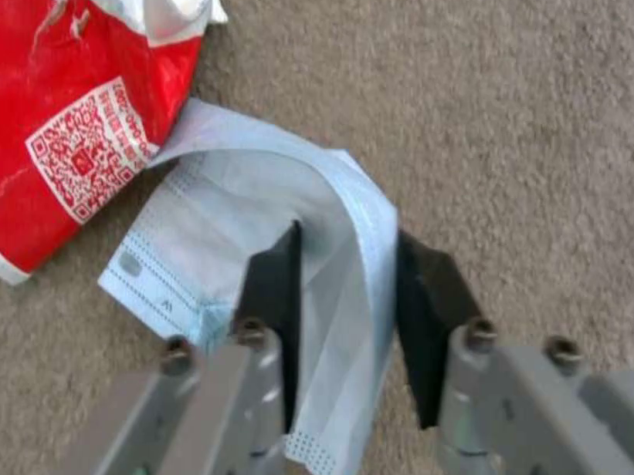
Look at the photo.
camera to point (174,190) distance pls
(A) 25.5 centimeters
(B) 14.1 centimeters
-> (B) 14.1 centimeters
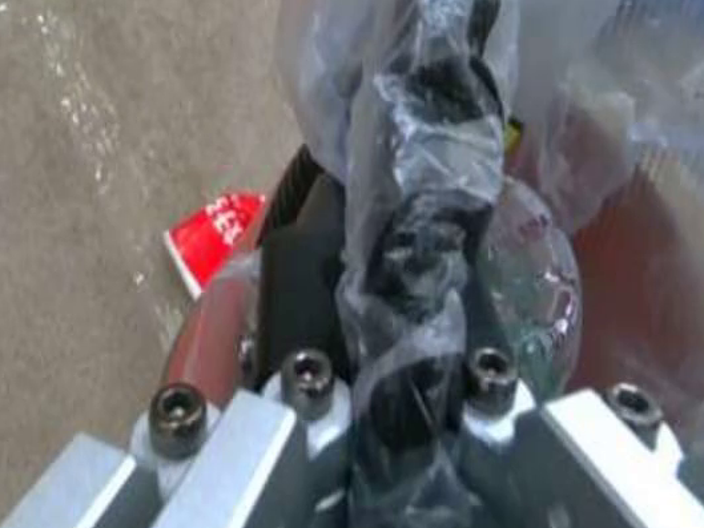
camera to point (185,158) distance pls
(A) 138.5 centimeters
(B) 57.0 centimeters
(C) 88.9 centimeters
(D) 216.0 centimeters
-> (B) 57.0 centimeters
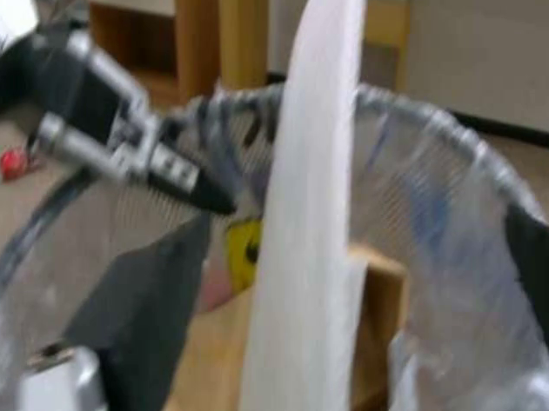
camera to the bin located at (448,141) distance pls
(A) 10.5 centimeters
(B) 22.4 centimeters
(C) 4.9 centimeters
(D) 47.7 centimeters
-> (B) 22.4 centimeters
